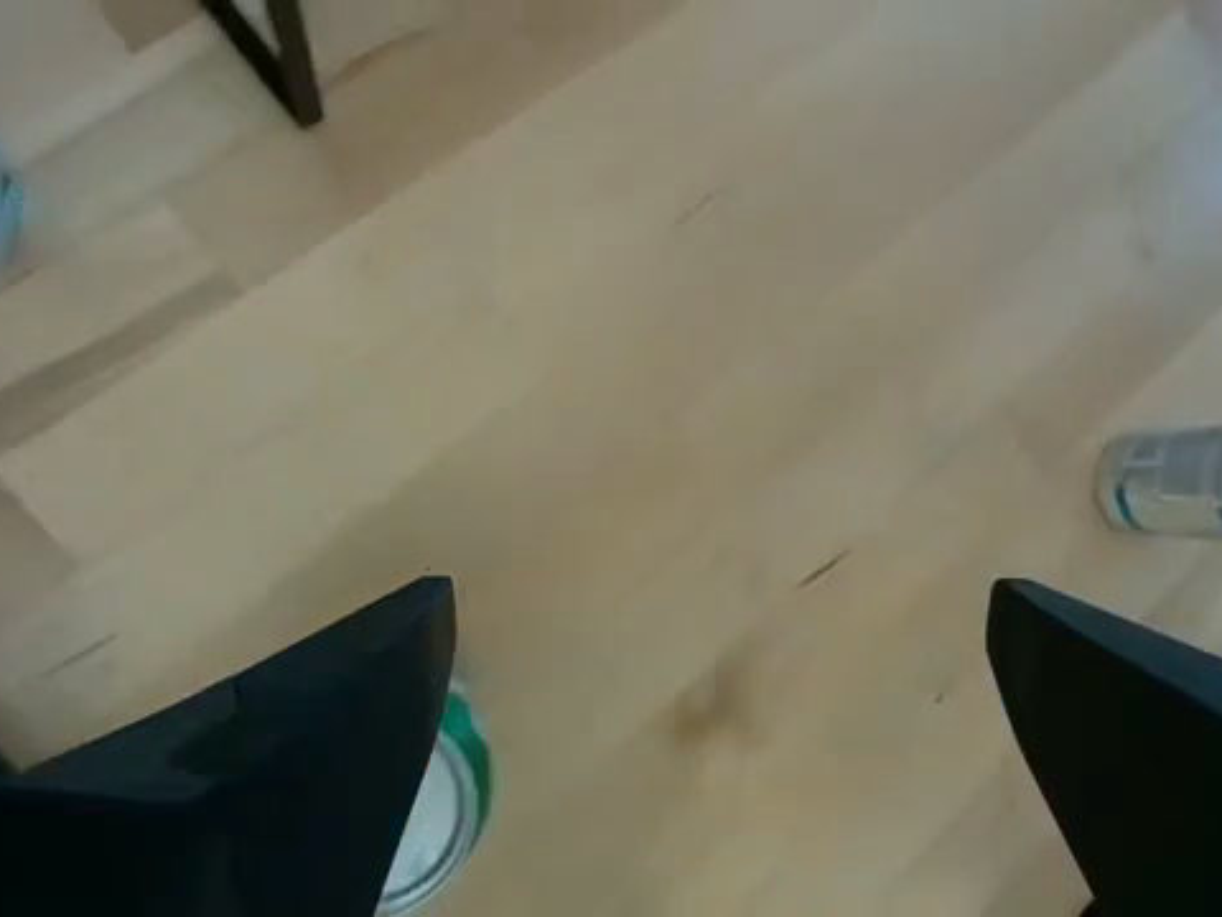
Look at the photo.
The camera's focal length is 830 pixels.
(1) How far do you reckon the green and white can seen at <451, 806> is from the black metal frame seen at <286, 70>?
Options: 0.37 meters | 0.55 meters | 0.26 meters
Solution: 0.26 meters
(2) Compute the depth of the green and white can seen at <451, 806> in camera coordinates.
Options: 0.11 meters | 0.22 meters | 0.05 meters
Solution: 0.22 meters
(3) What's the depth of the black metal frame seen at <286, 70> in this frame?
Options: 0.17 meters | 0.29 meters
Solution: 0.29 meters
